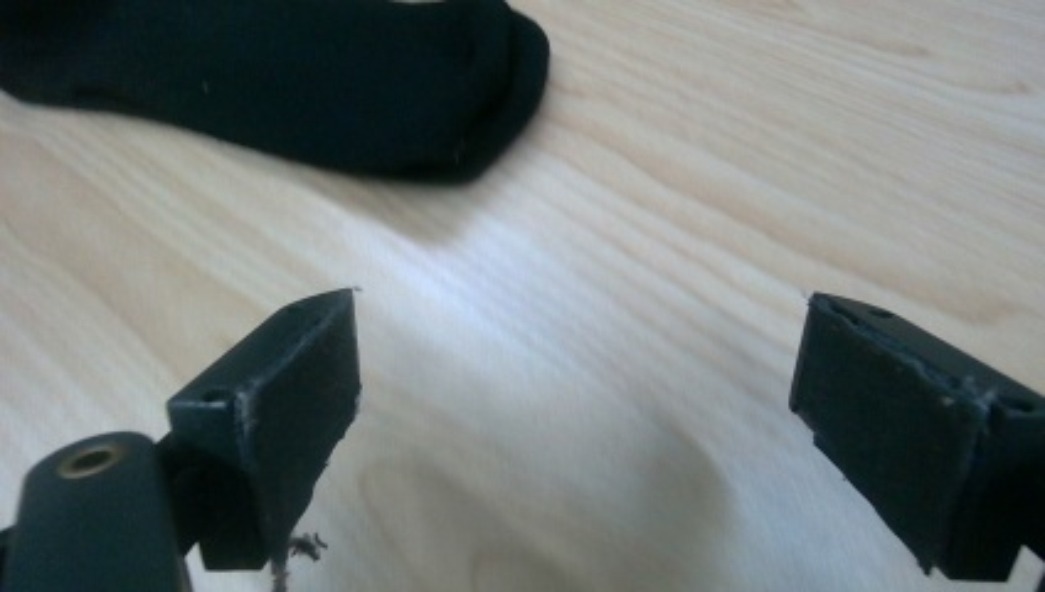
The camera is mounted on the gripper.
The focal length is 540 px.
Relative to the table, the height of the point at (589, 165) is 0.000 m.
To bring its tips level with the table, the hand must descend 0.019 m.
